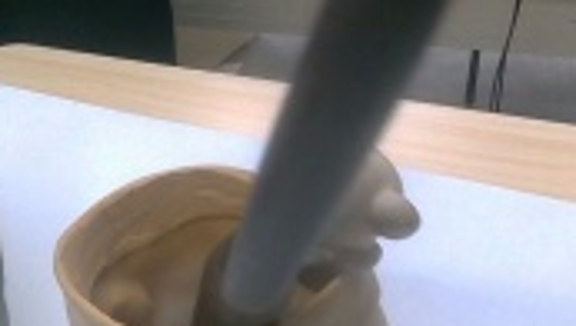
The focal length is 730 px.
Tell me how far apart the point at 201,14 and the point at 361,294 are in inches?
64.83

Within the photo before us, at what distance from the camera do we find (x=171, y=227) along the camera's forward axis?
0.673ft

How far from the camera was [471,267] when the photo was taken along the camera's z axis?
26.9cm

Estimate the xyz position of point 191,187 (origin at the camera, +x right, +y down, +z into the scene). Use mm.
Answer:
(-27, 7, 203)

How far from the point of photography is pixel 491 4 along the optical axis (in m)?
1.386

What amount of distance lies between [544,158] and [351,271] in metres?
0.238

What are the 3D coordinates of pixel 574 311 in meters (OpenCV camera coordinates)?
(0.097, 0.050, 0.245)

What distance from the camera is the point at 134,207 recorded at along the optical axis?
7.78 inches

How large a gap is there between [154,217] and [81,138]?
208 millimetres

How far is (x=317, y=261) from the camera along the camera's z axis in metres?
0.157

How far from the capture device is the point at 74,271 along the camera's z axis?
0.177 m

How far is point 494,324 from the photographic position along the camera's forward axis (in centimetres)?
24.4

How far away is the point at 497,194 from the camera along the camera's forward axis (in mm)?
307

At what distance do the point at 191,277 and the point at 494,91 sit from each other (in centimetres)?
146.1

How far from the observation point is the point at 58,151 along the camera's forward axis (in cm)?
38.4

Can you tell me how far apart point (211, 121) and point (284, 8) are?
4.027ft

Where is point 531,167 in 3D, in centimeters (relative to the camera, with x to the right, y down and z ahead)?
(12.0, 0.2, 35.9)
